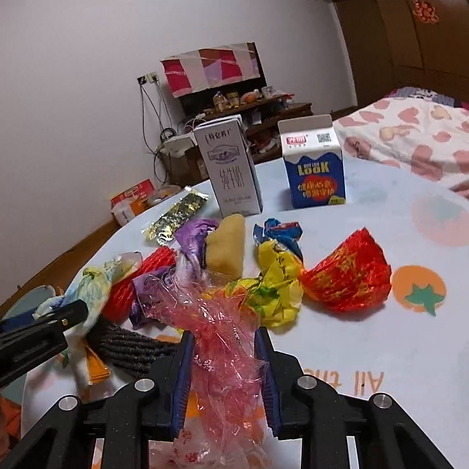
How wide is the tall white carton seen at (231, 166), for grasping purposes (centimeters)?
5.9cm.

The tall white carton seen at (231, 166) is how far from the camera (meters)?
0.298m.

